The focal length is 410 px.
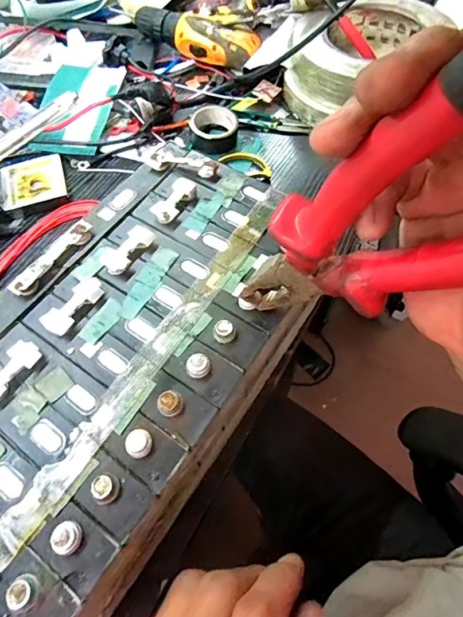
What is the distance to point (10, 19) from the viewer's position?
586 millimetres

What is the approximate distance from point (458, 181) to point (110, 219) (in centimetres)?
24.4

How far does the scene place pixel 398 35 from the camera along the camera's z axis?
51.0cm

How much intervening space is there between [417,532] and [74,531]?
1.727ft

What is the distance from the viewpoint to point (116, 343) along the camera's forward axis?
27.2 centimetres

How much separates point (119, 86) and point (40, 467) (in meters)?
0.458

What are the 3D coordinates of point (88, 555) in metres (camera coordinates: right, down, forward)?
(-0.073, 0.125, 0.216)

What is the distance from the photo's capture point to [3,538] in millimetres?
218

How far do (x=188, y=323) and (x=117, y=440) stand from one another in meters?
0.083

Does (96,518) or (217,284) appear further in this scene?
(217,284)

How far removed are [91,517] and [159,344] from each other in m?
0.102

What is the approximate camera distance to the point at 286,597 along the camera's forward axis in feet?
0.678

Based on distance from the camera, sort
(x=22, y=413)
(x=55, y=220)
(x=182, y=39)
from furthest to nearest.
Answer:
(x=182, y=39)
(x=55, y=220)
(x=22, y=413)

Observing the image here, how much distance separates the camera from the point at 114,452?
0.782ft

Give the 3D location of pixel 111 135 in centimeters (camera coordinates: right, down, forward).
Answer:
(-15.1, -21.7, 50.3)

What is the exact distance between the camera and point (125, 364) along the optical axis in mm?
264

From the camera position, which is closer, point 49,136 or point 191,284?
point 191,284

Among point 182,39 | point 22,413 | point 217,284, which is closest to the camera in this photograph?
point 22,413

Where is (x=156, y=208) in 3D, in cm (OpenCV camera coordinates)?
(-5.8, -7.8, 31.4)

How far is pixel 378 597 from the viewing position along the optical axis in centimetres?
40.8

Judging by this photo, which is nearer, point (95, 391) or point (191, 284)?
point (95, 391)

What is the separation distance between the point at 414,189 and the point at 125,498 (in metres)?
0.216

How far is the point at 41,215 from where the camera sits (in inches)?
17.91
